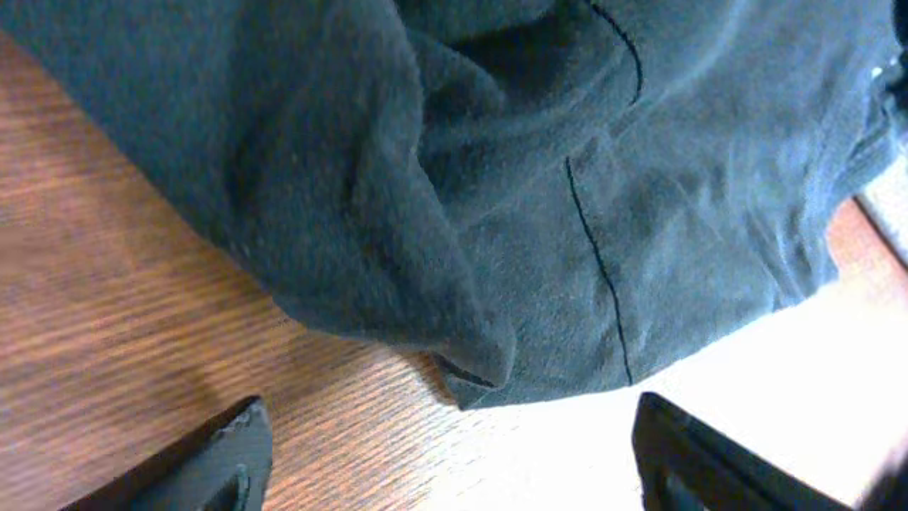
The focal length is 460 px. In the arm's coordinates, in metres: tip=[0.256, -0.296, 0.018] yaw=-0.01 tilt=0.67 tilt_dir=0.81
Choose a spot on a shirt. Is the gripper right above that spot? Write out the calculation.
Shirt: pixel (490, 372)
Going straight down, the gripper lands at: (395, 384)
Gap right in the image ≈ 0.012 m
Gap up in the image ≈ 0.008 m
Image right, in the arm's axes = (cos(yaw), sin(yaw)) = (cos(-0.01), sin(-0.01)) = (1.000, -0.010)
Image up, in the arm's axes = (-sin(yaw), cos(yaw)) = (0.010, 1.000)
Move = gap right × image right + gap up × image up = 0.012 × (1.000, -0.010) + 0.008 × (0.010, 1.000) = (0.012, 0.008) m
Target = tip + move = (0.256, -0.296) + (0.012, 0.008) = (0.268, -0.288) m
Length of the move = √(0.012² + 0.008²) = 0.014 m
Lined up (within 0.02 m)? 0.014 < 0.02, so yes
